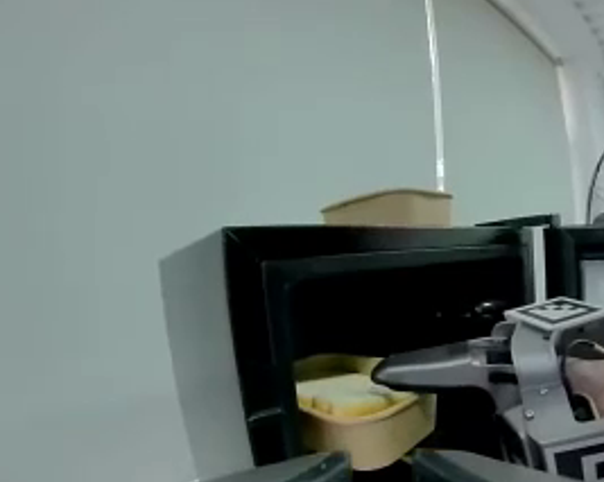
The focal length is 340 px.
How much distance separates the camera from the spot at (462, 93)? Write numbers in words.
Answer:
One hundred forty-four centimetres.
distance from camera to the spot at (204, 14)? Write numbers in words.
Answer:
Eighty-eight centimetres.
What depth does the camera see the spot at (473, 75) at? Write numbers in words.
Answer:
One hundred fifty centimetres.
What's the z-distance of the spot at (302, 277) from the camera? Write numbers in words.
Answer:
Twenty-one centimetres.
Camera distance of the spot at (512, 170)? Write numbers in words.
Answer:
One hundred sixty-five centimetres.
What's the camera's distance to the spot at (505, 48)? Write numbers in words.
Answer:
One hundred sixty-nine centimetres.
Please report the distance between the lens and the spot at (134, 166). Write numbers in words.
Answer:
Seventy-nine centimetres.
